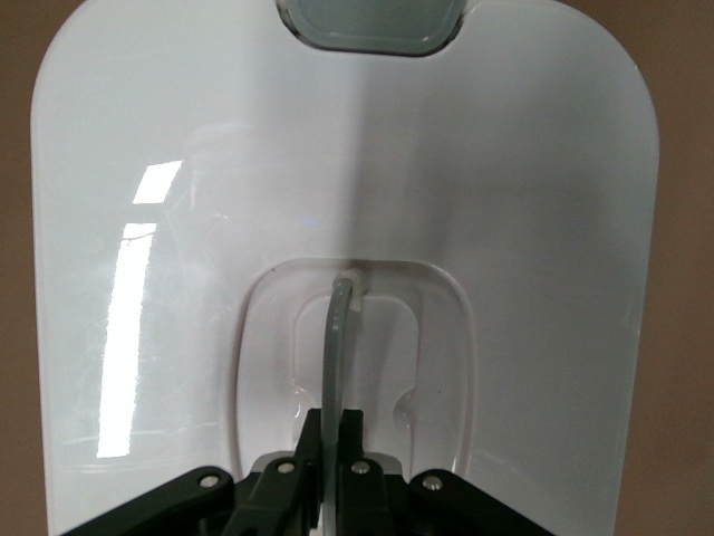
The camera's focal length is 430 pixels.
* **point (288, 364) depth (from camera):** 20 cm
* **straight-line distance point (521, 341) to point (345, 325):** 9 cm
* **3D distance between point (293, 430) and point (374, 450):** 4 cm
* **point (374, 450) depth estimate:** 20 cm
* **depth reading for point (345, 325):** 18 cm
